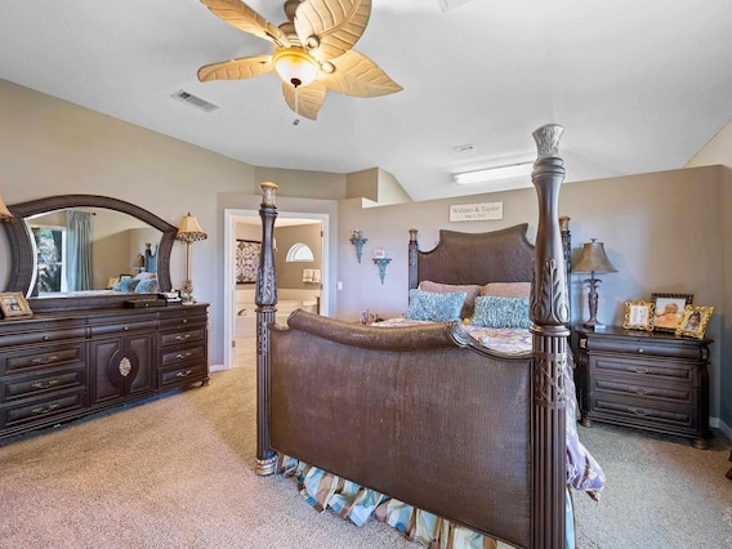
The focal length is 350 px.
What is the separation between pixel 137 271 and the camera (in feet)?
13.1

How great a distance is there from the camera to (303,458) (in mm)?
2050

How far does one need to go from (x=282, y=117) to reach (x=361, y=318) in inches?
101

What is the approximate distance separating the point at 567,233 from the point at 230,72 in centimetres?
307

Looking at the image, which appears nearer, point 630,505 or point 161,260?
point 630,505

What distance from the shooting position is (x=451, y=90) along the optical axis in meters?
2.90

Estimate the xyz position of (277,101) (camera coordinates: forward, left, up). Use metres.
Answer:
(3.26, 0.80, 1.59)

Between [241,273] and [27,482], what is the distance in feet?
18.8

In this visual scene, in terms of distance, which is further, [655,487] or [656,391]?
[656,391]

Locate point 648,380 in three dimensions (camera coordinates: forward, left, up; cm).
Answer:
(259, -219, -82)

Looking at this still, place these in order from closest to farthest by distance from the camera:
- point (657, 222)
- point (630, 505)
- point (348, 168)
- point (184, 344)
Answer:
point (630, 505) < point (657, 222) < point (184, 344) < point (348, 168)

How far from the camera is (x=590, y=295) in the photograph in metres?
3.06

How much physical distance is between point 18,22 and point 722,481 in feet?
17.4

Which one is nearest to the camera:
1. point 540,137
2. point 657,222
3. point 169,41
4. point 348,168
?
point 540,137

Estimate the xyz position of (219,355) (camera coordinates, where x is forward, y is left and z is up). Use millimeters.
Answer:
(4705, 1908, -1058)

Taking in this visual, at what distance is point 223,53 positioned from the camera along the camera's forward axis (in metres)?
2.63

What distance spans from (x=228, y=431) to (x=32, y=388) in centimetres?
149

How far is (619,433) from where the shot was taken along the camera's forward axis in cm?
268

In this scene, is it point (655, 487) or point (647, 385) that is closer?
point (655, 487)

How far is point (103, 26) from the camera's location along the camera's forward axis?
7.77 feet

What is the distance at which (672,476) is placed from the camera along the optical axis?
2095 mm

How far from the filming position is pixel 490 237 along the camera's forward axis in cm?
379

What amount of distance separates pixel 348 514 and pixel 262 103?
3315 millimetres
